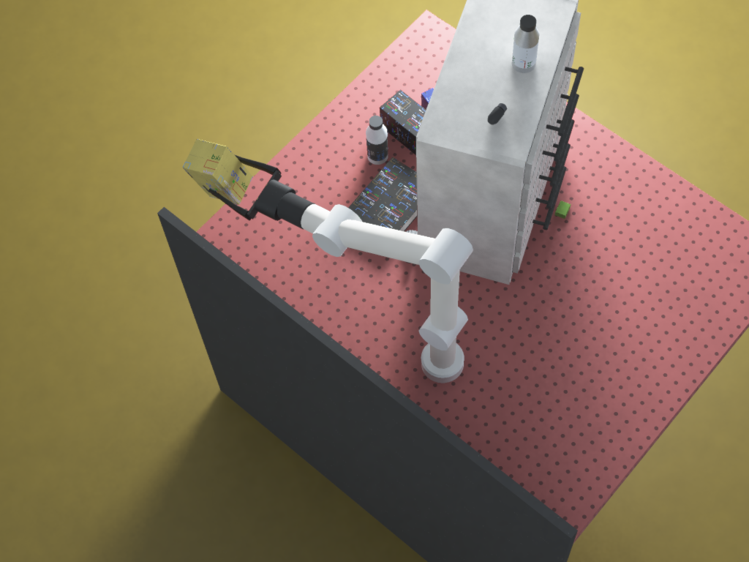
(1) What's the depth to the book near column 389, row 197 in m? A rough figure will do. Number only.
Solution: 2.9
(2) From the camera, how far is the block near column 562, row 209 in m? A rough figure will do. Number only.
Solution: 2.9
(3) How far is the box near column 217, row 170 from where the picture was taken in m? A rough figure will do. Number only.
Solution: 2.6
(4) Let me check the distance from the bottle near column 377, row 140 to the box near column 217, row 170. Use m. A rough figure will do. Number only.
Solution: 0.5
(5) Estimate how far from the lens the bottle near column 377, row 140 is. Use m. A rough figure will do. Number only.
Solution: 2.9
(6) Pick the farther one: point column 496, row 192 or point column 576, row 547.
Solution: point column 576, row 547
